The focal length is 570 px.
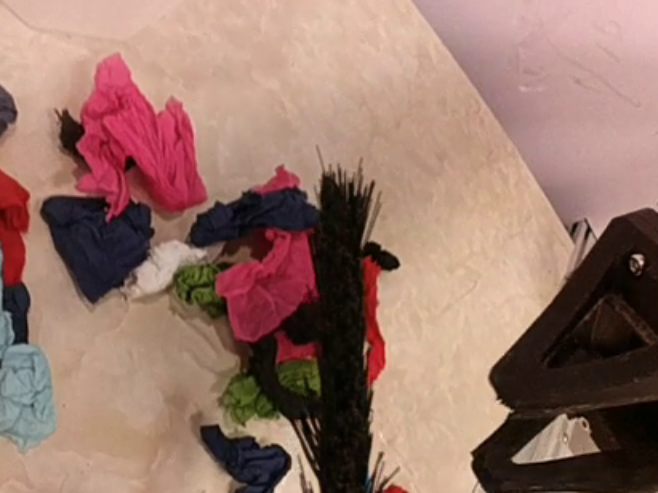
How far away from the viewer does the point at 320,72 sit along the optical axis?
1.494ft

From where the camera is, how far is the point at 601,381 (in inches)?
5.63

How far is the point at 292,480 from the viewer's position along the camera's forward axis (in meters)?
0.296

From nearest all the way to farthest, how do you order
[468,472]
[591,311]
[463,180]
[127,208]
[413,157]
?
[591,311] < [127,208] < [468,472] < [413,157] < [463,180]

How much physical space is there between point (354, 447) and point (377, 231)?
346 mm

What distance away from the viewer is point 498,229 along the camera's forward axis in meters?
0.548

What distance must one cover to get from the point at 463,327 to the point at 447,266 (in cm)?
5.3

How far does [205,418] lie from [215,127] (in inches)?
7.30

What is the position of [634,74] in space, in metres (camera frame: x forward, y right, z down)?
(0.603, 0.370, -0.217)

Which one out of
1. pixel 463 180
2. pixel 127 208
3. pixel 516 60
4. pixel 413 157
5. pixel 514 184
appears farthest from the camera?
pixel 516 60

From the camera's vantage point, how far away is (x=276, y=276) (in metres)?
0.301

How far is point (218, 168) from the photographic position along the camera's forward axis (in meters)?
0.348

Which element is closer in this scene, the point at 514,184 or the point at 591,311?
the point at 591,311

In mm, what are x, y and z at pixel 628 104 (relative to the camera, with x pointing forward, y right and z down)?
(629, 373, -184)

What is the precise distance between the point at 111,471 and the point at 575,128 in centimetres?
66.4

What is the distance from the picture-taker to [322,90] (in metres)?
0.448

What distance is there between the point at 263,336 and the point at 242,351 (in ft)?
0.096

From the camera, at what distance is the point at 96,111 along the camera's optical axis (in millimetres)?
277

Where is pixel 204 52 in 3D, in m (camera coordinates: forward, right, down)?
(0.378, -0.088, -0.138)

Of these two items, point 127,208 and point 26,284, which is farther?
point 127,208

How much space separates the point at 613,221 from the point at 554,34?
550mm

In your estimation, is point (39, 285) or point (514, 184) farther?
point (514, 184)

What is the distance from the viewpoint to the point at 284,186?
35.1 centimetres
